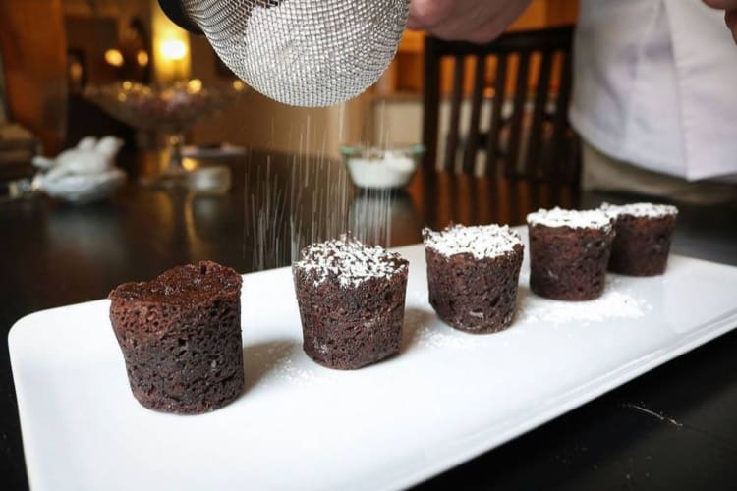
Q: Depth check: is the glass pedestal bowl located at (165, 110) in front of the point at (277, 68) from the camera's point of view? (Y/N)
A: N.
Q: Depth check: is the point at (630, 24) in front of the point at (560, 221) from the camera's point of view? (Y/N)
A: N.
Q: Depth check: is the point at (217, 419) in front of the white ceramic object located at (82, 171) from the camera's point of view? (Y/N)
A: Y.
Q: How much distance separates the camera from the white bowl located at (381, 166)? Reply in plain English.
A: 1244mm, roughly.
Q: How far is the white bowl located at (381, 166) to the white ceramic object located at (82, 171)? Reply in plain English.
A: About 412mm.
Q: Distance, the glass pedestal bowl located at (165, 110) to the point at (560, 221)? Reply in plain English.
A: Roughly 725mm.
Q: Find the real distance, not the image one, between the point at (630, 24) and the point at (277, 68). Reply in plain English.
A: Roughly 624mm in a straight line.
